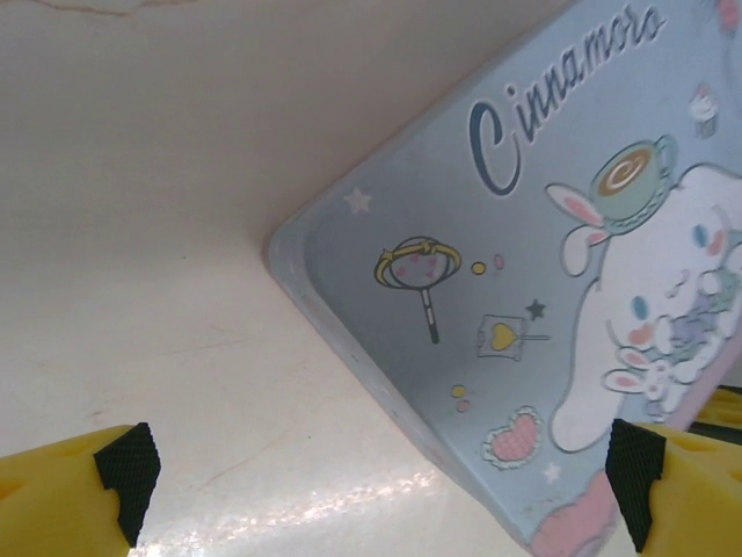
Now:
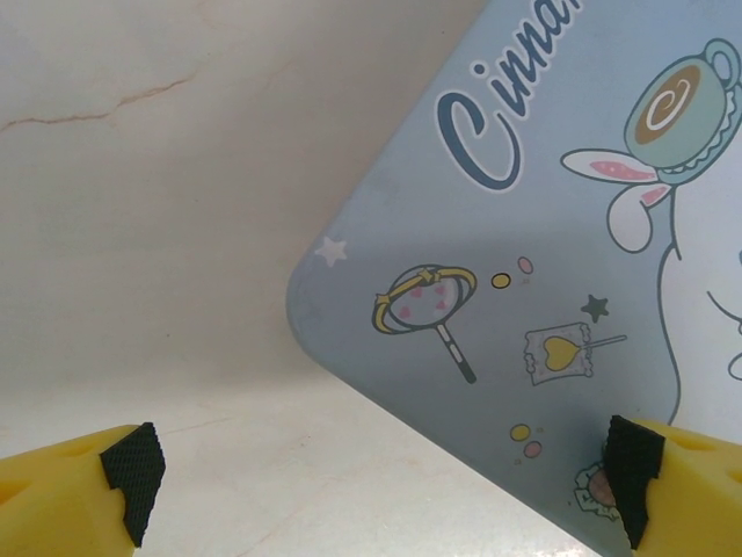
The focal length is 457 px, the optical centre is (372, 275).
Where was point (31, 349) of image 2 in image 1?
[34, 258]
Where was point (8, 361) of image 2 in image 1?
[7, 268]
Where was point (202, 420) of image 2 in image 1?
[215, 341]
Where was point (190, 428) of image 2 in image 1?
[203, 348]
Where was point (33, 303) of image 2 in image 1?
[36, 209]
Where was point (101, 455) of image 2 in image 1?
on the gripper
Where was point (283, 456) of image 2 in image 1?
[287, 376]
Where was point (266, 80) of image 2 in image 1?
[297, 16]
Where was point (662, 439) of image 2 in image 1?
on the gripper
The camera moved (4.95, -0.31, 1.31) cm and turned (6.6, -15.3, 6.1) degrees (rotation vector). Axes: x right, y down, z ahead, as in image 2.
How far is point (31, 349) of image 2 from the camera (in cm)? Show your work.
In image 1: (34, 258)
Lens distortion: small
Without the rotation = (34, 258) rotated by (-6.6, 15.3, -6.1) degrees = (196, 335)
Shift in x = 196 - 31 = 165 px
Pixels from centre = 196 - 372 = -176 px
Depth = (focal length * move right - pixels from centre * move ahead) / shift = (457 * 4.95 - (-176) * 1.31) / 165 = (2262.15 - (-230.56)) / 165 = 2492.71 / 165 = 15.1 cm
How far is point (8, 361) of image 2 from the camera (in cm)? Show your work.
In image 1: (7, 268)
Lens distortion: small
Without the rotation = (7, 268) rotated by (-6.6, 15.3, -6.1) degrees = (176, 346)
Shift in x = 176 - 8 = 168 px
Pixels from centre = 176 - 372 = -196 px
Depth = (focal length * move right - pixels from centre * move ahead) / shift = (457 * 4.95 - (-196) * 1.31) / 168 = (2262.15 - (-256.76)) / 168 = 2518.91 / 168 = 15.0 cm
